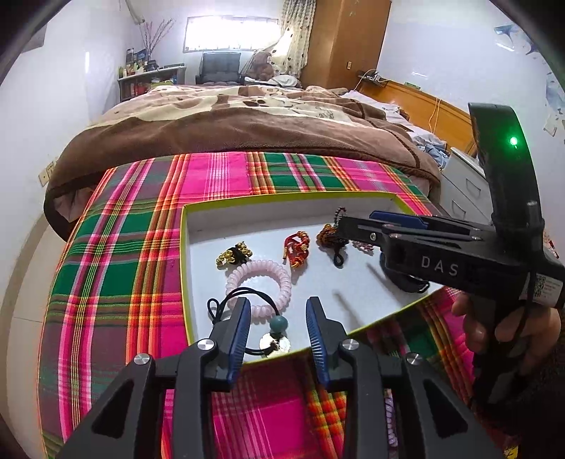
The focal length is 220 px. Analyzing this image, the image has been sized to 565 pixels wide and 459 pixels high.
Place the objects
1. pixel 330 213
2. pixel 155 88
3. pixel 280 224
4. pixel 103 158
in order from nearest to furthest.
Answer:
pixel 280 224, pixel 330 213, pixel 103 158, pixel 155 88

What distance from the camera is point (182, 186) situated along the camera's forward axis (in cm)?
26.9

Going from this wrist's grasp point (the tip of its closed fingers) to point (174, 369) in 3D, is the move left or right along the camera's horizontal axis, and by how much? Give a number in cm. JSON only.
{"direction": "left", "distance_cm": 4.1}

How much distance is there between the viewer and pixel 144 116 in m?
0.56

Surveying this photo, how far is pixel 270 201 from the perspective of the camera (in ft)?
0.74

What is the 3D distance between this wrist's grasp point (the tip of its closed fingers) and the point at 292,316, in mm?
44

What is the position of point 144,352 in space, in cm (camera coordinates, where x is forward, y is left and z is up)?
(12.5, 10.1, -7.9)

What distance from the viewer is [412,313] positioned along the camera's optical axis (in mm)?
184

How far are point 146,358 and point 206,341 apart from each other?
0.03 m

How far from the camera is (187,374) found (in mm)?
60

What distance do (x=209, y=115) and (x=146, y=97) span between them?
54.8 cm

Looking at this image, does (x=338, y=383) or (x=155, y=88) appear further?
(x=155, y=88)

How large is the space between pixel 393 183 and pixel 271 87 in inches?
50.09

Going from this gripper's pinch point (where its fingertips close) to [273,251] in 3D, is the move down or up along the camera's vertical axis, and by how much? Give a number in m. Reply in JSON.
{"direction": "up", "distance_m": 0.030}

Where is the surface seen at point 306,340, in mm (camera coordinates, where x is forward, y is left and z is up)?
(155, -20, -72)

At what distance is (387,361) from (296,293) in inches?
4.60

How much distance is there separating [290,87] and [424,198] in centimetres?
241.2

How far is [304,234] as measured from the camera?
20.7 cm

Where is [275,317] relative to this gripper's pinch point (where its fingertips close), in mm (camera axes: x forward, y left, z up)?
(22, 3, -17)

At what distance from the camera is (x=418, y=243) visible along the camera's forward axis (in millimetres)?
94

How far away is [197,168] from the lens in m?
0.30

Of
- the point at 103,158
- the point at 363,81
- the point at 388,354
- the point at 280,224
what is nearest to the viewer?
the point at 388,354

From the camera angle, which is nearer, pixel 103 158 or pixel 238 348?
pixel 238 348

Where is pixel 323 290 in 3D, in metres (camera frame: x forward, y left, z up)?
(0.189, -0.039, -0.039)

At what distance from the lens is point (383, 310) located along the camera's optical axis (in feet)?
0.59

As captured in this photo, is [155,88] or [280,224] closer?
[280,224]

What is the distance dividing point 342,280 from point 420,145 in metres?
1.26
